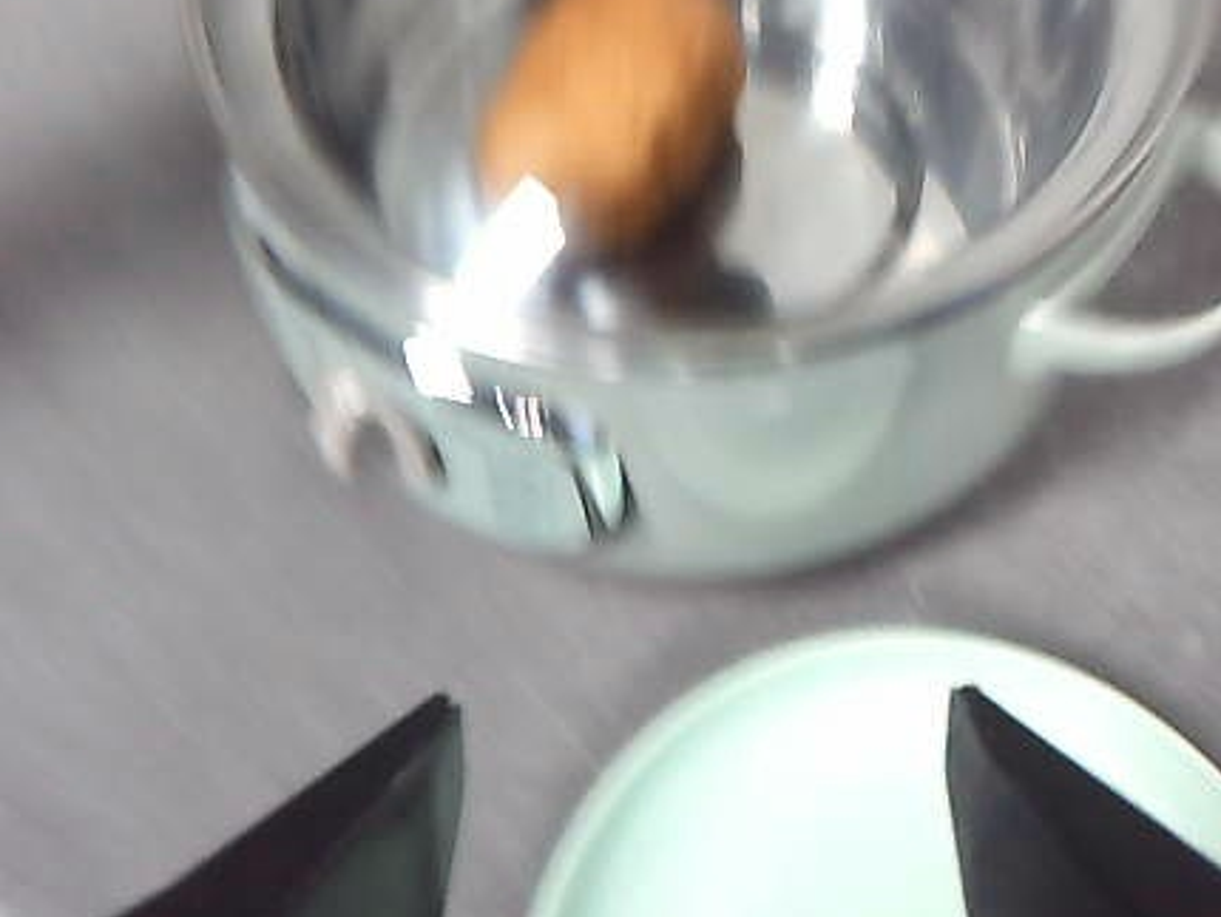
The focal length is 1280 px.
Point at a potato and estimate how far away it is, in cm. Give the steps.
Location: (611, 106)
Opposite edges: (520, 49), (720, 149)
Size in pixels = sqrt((720 - 520)^2 + (149 - 49)^2) = 224 px
True size ≈ 6.0 cm
Depth = focal length * true size / size in pixels = 1280 * 6.0 / 224 = 34.3 cm
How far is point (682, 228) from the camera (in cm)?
40.7
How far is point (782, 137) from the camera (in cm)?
42.9
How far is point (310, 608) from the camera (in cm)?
38.1
